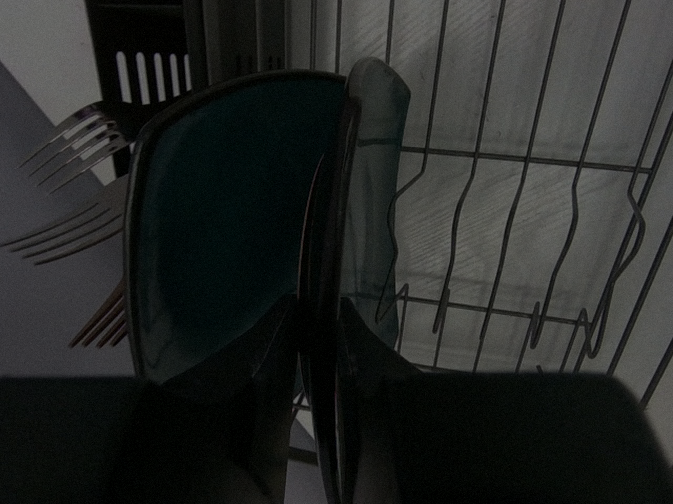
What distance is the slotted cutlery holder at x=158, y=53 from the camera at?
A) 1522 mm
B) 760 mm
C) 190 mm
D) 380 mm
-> C
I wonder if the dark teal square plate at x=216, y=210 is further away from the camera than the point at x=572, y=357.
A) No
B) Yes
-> A
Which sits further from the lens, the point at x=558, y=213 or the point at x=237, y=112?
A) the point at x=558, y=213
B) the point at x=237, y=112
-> A
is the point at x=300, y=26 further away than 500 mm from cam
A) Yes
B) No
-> B
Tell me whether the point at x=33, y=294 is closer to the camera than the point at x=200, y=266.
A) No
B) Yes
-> A
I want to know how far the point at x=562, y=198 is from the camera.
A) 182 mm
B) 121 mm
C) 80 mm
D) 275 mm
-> D
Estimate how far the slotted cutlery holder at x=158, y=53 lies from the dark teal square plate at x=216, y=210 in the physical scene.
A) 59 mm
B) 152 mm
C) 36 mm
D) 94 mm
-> D
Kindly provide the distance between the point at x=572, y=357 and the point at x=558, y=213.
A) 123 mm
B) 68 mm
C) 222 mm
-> A
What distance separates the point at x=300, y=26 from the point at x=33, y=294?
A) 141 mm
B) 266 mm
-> B
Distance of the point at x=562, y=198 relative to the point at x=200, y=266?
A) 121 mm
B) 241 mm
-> B
